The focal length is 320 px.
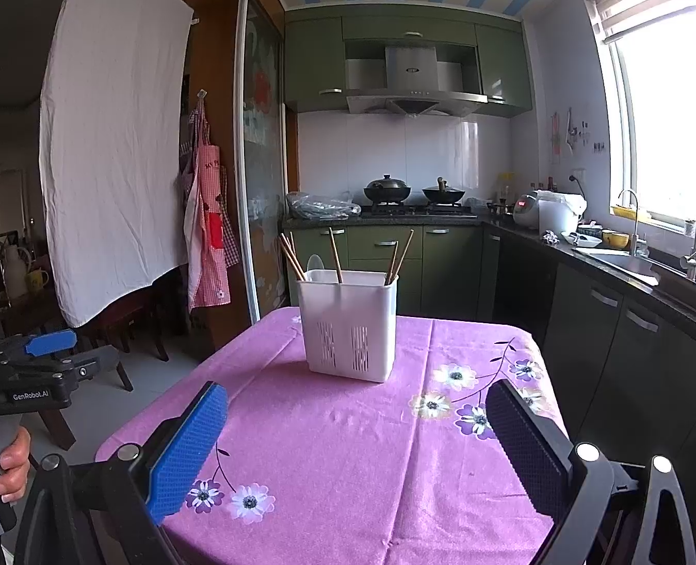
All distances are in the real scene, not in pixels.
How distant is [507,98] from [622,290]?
5.709 ft

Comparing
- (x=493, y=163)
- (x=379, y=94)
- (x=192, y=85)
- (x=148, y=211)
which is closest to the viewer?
(x=148, y=211)

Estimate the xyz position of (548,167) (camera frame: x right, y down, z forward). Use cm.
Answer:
(137.6, -81.8, 178.1)

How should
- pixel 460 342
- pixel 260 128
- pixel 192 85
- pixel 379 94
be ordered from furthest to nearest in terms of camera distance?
pixel 379 94 → pixel 260 128 → pixel 192 85 → pixel 460 342

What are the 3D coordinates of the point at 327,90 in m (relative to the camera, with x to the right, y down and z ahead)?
(-0.140, -1.282, 1.839)

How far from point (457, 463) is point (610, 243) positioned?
1321 mm

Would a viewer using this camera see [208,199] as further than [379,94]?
No

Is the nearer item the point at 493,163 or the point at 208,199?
the point at 208,199

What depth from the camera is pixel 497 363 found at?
49.1 cm

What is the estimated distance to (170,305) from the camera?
219.1 cm

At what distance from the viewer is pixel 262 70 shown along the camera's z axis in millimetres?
1525

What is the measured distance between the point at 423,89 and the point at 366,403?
6.976ft

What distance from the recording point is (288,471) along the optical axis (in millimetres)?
306

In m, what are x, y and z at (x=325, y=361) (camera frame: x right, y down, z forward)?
(-0.035, 0.124, 0.488)

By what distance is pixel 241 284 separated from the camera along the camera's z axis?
1476 mm

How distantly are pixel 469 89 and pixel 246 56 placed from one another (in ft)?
5.227

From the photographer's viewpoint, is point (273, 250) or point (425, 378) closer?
point (425, 378)

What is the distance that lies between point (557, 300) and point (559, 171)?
46.05 inches

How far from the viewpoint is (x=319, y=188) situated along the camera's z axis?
2396mm

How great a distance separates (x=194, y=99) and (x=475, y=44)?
6.100ft

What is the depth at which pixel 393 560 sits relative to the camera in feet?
0.640

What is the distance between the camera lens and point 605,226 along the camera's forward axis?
1268 millimetres

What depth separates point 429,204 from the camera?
7.325 ft
